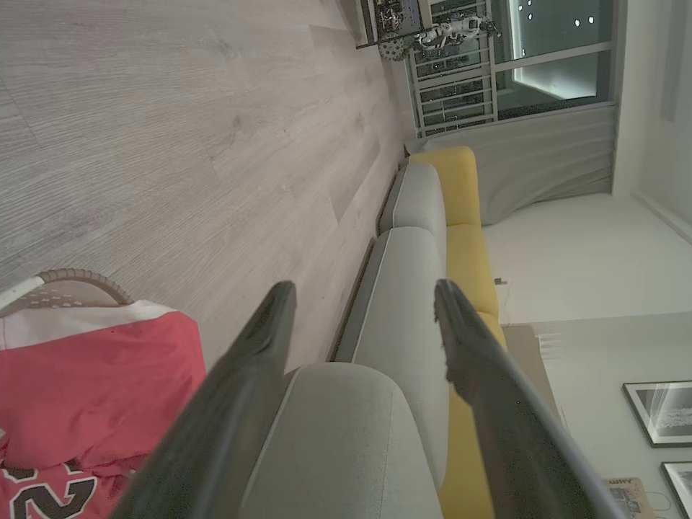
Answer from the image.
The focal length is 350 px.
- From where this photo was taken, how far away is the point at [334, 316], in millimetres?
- Somewhere near 1349 millimetres.
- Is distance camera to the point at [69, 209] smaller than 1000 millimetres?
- Yes.
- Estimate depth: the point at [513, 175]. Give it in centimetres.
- Roughly 357.7 centimetres from the viewpoint.
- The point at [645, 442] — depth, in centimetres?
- The depth is 181.2 centimetres.
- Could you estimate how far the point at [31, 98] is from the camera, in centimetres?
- Depth: 45.2 centimetres.
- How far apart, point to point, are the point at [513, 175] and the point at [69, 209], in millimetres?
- Approximately 3850 millimetres.
